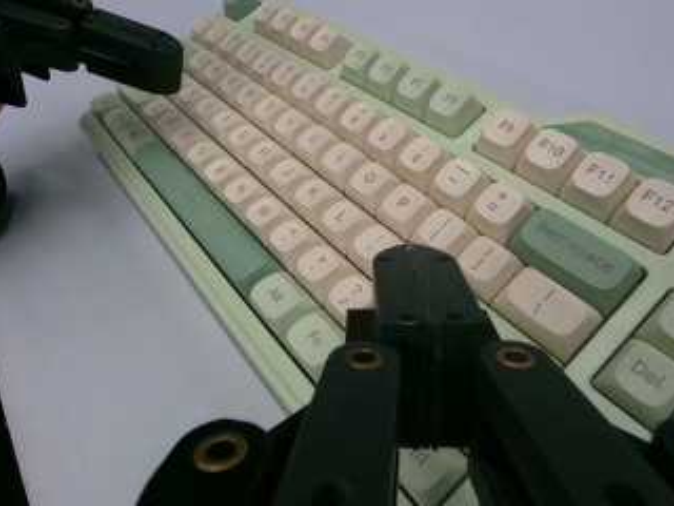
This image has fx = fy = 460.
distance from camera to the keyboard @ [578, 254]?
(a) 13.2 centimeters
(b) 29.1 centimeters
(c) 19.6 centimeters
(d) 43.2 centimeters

a

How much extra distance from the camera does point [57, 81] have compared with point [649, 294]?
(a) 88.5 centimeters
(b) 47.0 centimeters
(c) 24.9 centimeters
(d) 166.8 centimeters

c

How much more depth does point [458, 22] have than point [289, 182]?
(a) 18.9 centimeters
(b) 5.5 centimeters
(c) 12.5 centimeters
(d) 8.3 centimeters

d

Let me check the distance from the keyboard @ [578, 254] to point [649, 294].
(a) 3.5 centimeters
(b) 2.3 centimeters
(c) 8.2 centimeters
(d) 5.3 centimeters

b

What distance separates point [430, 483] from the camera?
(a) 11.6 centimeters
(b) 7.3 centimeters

a

